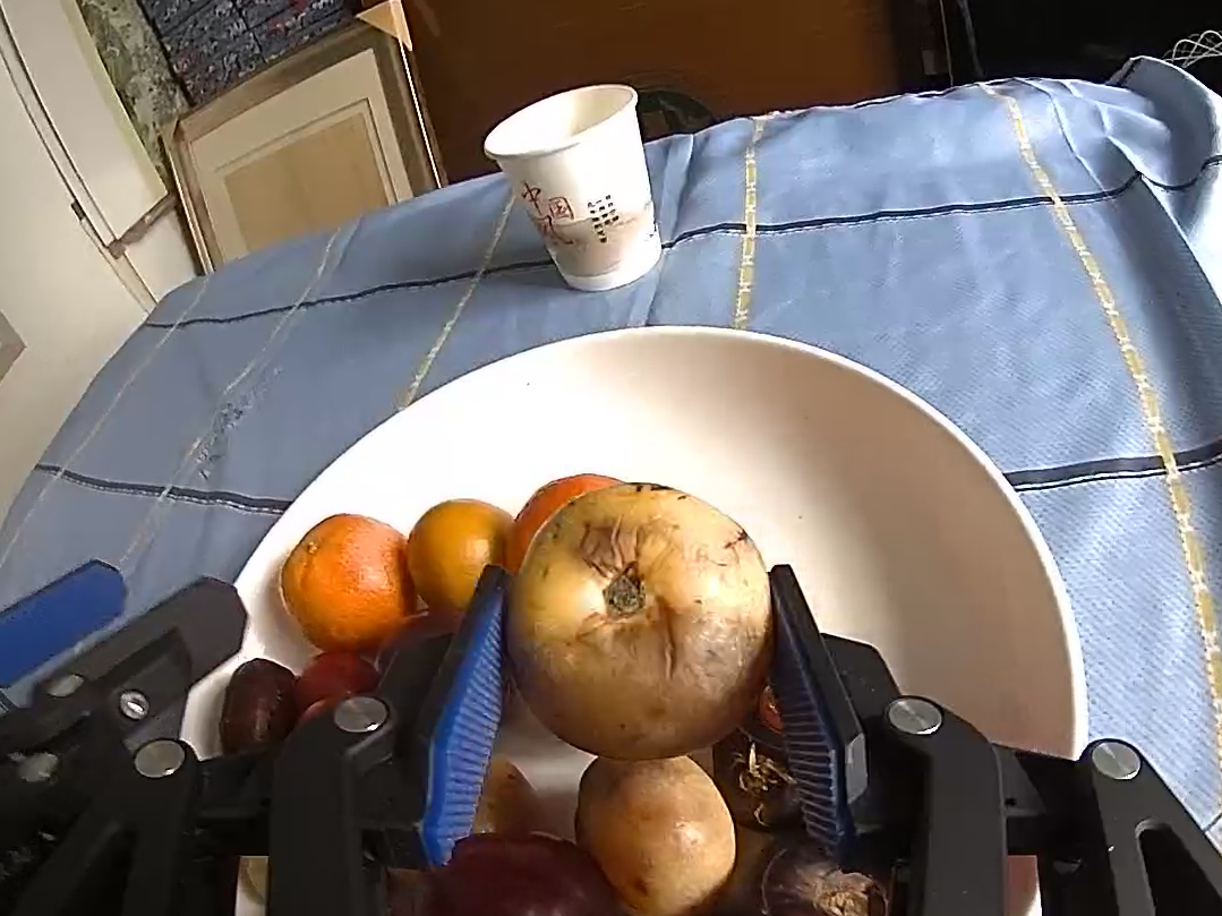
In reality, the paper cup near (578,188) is 0.06 metres wide.
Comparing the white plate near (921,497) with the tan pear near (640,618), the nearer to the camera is the tan pear.
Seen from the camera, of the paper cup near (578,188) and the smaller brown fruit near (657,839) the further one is the paper cup.
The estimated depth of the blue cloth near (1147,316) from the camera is 0.23 metres.
